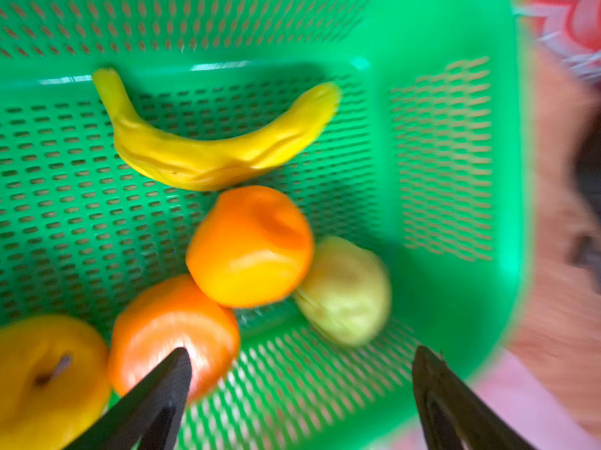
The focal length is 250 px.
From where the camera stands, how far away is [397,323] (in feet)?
0.681

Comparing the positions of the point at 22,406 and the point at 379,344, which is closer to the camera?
the point at 22,406

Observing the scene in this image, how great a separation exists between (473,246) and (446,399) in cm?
14.6

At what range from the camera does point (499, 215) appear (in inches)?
6.60

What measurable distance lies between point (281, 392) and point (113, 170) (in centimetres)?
18.1

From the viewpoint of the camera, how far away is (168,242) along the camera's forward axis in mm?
186

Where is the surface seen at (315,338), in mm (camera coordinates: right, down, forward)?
(13, 85, 207)

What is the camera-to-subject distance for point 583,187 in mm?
324

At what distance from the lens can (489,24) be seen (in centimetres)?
14.1

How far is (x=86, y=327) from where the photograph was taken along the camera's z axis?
0.501 ft

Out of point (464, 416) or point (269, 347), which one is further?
point (269, 347)

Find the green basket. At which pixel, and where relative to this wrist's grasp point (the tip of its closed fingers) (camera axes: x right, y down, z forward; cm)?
(510,195), offset (13.7, -6.6, 6.7)

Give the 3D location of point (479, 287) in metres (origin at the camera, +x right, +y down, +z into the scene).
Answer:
(0.130, 0.042, 0.186)

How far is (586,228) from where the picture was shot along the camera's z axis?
0.376m

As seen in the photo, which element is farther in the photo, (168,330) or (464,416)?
(168,330)

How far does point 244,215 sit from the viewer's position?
139mm

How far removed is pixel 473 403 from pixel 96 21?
0.217 metres

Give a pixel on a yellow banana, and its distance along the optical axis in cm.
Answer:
(206, 152), 15.4 cm

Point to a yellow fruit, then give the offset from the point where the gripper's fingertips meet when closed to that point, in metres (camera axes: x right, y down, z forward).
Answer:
(14,381), offset (-0.137, 0.023, 0.028)

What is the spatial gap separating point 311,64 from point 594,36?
370 mm
